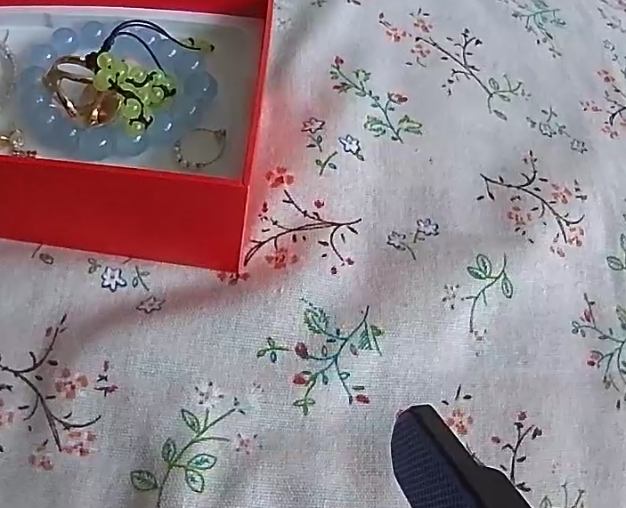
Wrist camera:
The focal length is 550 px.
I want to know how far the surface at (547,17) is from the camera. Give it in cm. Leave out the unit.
29

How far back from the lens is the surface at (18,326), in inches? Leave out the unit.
7

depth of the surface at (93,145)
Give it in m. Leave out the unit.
0.16

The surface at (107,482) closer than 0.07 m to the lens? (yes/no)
no

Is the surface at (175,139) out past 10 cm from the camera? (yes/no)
yes

